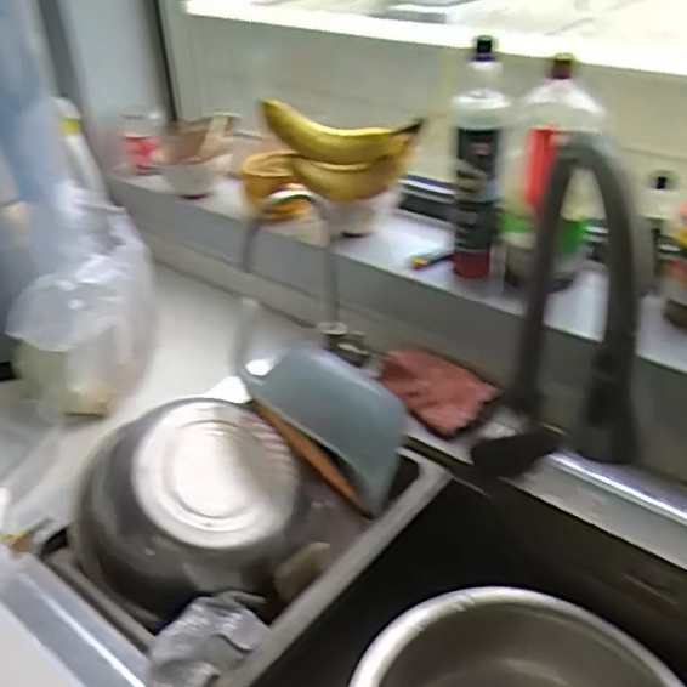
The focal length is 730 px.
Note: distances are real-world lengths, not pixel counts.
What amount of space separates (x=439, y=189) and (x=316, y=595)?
0.56 meters

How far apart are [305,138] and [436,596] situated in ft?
1.79

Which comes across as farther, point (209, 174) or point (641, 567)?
point (209, 174)

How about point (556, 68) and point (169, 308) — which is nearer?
point (556, 68)

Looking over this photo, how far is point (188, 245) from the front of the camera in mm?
1178

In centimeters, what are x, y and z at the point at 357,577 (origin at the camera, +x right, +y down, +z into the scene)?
(1.4, 22.9, 72.0)

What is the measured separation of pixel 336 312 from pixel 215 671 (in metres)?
0.52

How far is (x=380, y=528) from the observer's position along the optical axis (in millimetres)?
755

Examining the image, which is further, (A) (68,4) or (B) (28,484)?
(A) (68,4)

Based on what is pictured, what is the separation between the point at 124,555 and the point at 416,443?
0.33m

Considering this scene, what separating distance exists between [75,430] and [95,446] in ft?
0.18

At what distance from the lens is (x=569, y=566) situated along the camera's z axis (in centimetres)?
75.0

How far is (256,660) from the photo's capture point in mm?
638

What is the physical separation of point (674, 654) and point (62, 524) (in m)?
0.63

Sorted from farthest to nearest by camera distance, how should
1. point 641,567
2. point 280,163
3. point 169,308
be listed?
point 169,308 → point 280,163 → point 641,567

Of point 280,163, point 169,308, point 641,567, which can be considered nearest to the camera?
point 641,567

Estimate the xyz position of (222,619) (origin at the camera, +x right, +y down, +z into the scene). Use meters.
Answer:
(-0.115, 0.262, 0.697)

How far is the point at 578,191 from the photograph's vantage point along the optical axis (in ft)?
2.55

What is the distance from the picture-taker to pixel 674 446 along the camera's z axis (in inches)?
28.20

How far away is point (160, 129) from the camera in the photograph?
1145 millimetres

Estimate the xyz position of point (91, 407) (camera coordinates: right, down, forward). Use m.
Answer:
(-0.298, 0.075, 0.868)

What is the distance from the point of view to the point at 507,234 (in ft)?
2.76

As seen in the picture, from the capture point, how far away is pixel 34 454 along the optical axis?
82.6 cm
